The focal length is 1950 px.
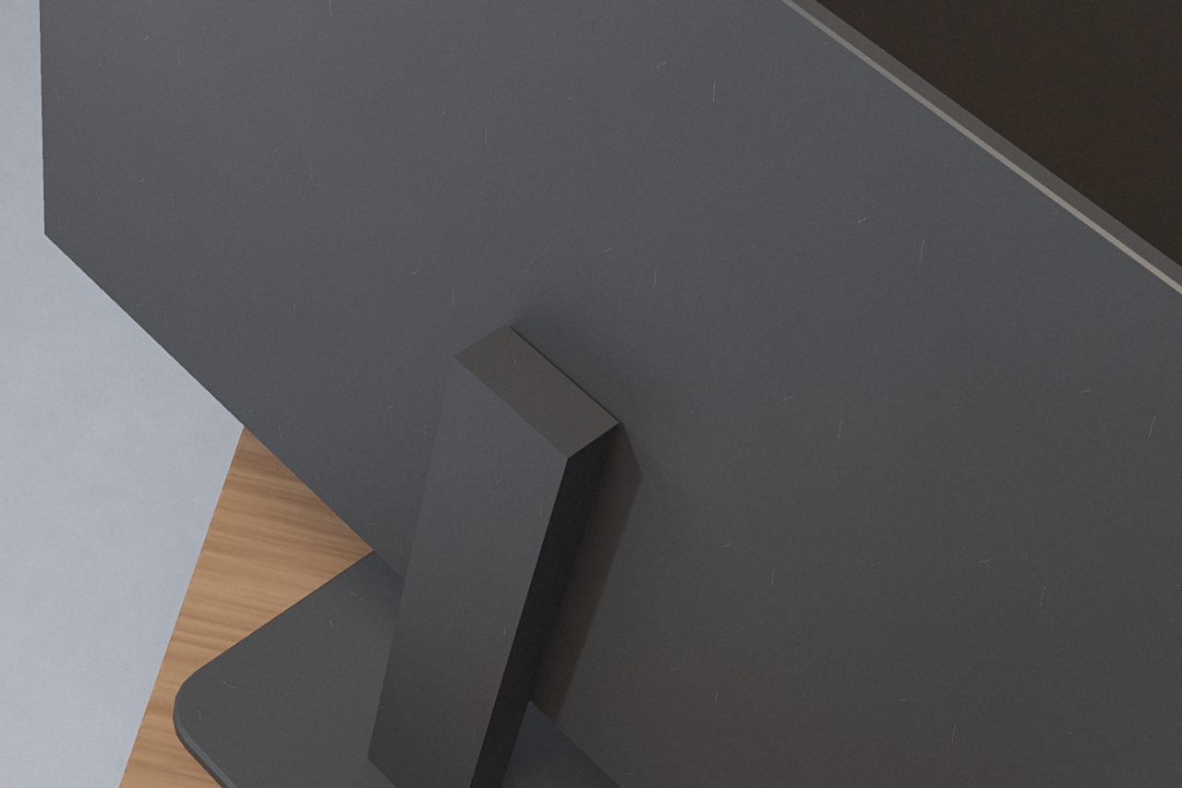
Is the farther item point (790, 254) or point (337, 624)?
point (337, 624)

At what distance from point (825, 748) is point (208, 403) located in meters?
1.50

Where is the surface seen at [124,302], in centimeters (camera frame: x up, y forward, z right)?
(4.1, 87.6, -20.9)

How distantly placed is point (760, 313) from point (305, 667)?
0.38 m

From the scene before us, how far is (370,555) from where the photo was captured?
930 mm

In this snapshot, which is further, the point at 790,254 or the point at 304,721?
the point at 304,721

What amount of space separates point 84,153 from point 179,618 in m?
0.22

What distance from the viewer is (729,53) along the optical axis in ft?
1.77

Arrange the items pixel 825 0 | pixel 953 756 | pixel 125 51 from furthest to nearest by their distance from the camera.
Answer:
pixel 825 0
pixel 125 51
pixel 953 756

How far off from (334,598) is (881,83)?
1.581 ft

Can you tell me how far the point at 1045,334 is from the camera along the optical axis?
50.7cm

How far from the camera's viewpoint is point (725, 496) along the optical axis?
0.64 meters

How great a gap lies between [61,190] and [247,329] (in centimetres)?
12.7

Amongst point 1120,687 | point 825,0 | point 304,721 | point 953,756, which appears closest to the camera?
point 1120,687

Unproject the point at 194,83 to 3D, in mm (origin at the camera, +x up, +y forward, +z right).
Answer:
(119, 745, -151)

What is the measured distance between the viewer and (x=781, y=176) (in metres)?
0.55

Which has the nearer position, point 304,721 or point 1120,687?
point 1120,687

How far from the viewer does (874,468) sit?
578mm

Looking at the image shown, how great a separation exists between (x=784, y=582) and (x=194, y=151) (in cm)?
30.1

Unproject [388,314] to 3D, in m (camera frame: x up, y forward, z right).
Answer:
(0.030, 0.726, -0.075)

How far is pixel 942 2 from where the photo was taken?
106.0cm

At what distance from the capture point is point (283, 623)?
0.90 metres

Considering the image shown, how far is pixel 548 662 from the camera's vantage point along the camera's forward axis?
76.4cm
